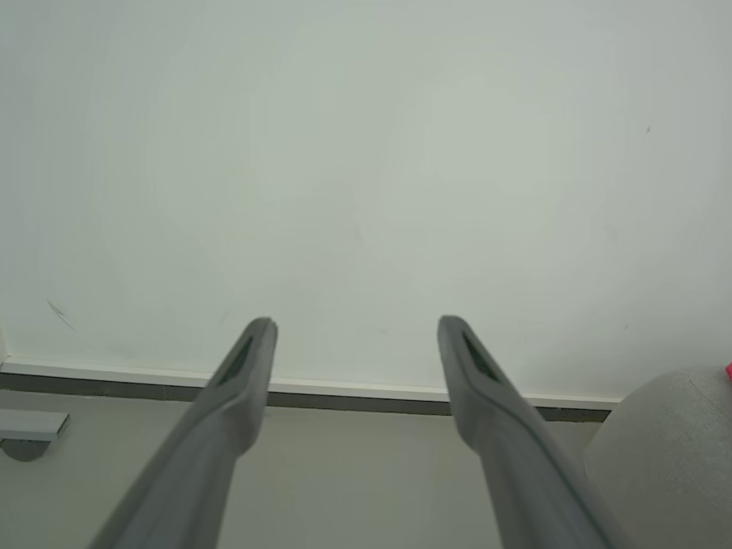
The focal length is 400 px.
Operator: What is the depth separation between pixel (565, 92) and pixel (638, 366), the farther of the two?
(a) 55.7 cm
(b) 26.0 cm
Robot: b
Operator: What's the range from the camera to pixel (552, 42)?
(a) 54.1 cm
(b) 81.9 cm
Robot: a
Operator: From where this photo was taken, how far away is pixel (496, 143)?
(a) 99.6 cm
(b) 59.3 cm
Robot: b
